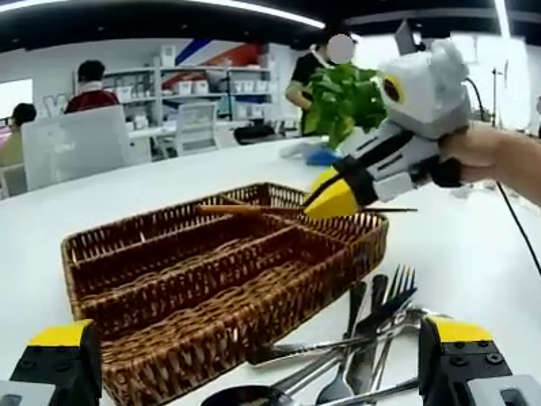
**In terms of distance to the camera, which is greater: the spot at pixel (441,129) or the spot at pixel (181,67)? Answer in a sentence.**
Ranking the spot at pixel (441,129) and the spot at pixel (181,67) by depth, the farther comes out as the spot at pixel (181,67).

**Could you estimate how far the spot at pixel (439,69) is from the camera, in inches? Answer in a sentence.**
From the lens, the spot at pixel (439,69) is about 7.1 inches away.

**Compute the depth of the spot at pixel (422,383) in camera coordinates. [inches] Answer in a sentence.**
The range from the camera to the spot at pixel (422,383) is 3.3 inches.

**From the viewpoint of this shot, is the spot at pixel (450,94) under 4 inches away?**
No

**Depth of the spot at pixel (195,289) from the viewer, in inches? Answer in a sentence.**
Relative to the camera, the spot at pixel (195,289) sits at a depth of 10.1 inches.

